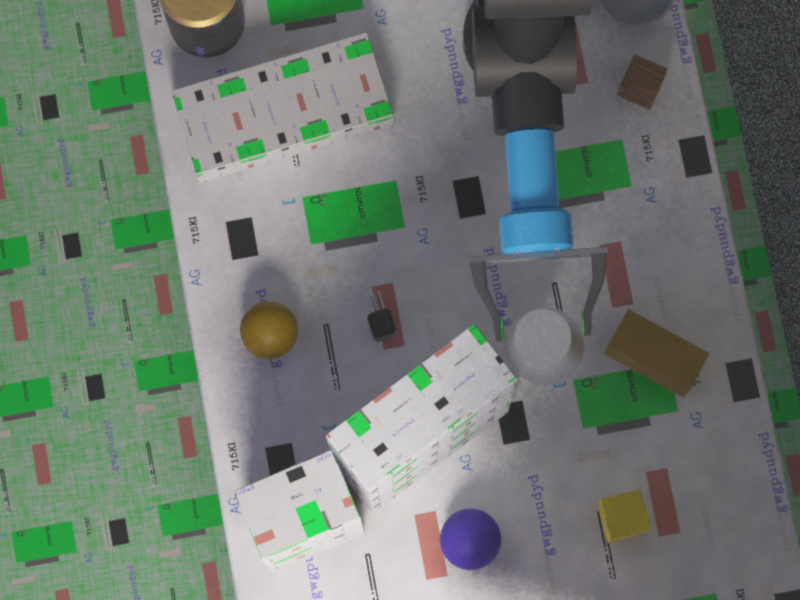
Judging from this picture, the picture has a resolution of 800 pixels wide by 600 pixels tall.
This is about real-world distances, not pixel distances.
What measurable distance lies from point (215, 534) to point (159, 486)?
3.52 inches

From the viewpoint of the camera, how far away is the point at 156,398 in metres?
2.976

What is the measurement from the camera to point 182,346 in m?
2.987

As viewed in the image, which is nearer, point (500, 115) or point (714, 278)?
point (500, 115)

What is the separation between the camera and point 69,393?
2977 mm

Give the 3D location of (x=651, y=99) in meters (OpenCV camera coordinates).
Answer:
(0.237, -0.189, 2.316)

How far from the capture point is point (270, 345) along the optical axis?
2.263m

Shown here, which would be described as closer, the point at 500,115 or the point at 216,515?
the point at 500,115

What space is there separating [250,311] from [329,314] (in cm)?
8.4

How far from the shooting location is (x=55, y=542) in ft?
9.662

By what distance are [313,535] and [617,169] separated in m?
0.489

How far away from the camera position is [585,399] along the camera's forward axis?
230.0 centimetres

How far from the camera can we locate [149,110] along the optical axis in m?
3.040

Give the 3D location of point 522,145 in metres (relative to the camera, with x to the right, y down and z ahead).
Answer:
(0.104, -0.131, 2.080)

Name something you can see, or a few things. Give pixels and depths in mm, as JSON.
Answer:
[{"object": "block", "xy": [656, 353], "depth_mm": 2257}]

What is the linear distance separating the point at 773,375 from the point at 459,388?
38.42 inches

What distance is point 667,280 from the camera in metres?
2.320

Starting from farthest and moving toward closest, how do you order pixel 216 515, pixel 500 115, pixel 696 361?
pixel 216 515
pixel 696 361
pixel 500 115
